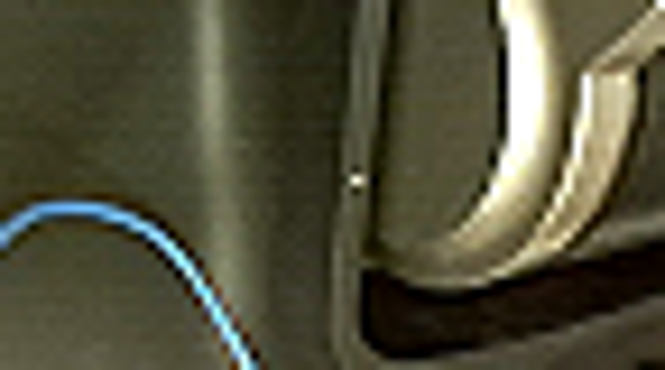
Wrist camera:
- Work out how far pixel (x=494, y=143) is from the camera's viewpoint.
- 22.5 cm
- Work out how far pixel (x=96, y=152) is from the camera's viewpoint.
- 23.9 cm
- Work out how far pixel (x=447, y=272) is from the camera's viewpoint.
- 25.5 cm
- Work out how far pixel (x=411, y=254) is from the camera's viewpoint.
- 25.9 cm
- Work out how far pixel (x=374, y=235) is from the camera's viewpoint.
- 26.8 cm
